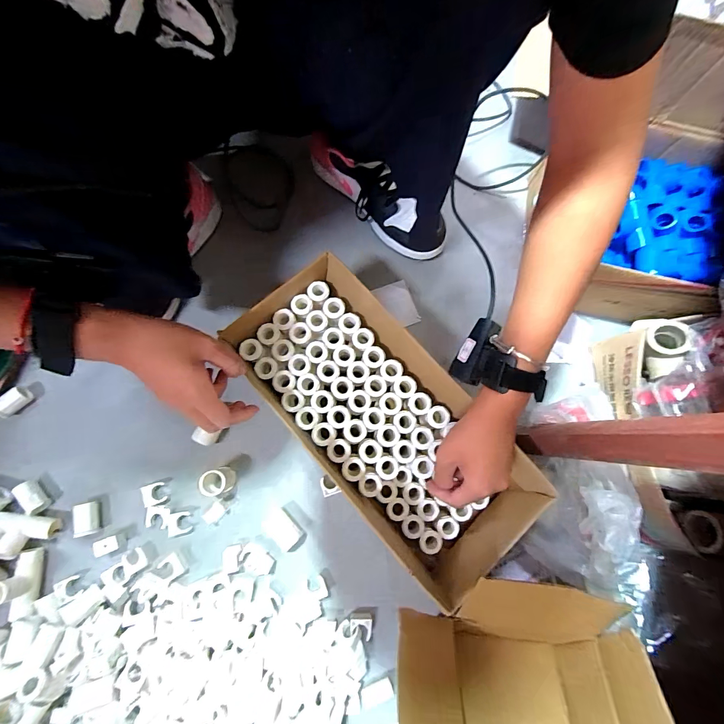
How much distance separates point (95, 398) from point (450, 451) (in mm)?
475

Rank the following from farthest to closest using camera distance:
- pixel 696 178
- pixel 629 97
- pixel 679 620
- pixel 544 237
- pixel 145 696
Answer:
pixel 696 178 → pixel 679 620 → pixel 145 696 → pixel 544 237 → pixel 629 97

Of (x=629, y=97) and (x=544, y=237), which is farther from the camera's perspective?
(x=544, y=237)

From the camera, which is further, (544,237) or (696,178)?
(696,178)

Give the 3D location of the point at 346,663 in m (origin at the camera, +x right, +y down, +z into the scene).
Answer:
(-0.018, 0.352, 0.419)

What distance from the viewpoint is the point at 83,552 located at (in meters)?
0.453

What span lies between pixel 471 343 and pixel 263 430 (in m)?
0.296

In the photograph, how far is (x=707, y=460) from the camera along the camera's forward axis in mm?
229

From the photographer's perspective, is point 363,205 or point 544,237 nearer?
point 544,237

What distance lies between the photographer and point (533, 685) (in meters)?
0.430

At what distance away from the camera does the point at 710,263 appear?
0.465 m

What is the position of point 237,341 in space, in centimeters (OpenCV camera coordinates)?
(-14.7, -2.4, 42.4)

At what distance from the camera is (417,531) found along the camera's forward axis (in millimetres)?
434

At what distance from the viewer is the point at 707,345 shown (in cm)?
39.2

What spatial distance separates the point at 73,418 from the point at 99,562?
188mm

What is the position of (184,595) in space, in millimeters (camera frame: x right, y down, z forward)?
(-216, 284, 437)

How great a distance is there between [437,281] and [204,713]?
1.998 ft

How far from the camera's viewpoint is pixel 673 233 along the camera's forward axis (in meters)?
0.490

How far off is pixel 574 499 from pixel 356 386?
0.904 ft

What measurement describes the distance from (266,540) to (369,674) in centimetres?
19.8

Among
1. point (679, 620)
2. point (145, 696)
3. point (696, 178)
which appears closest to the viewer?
point (145, 696)

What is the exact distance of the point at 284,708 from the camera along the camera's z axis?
40.5cm

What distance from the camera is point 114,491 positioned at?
0.457m
